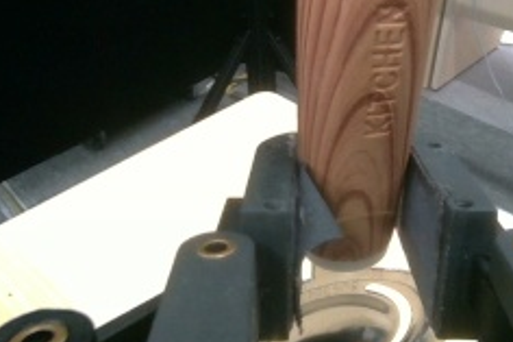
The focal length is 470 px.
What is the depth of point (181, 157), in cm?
56.3
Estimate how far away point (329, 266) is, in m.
0.10
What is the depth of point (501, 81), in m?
2.00
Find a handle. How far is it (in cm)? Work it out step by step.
Position in the image: (368, 42)
Endpoints: (297, 67), (425, 70)
Size in the image = √((425 - 297)² + (70 - 67)²) = 128 px
Actual size ≈ 2.3 cm
Depth = focal length × actual size / size in the image = 470 × 2.3 / 128 = 8.4 cm
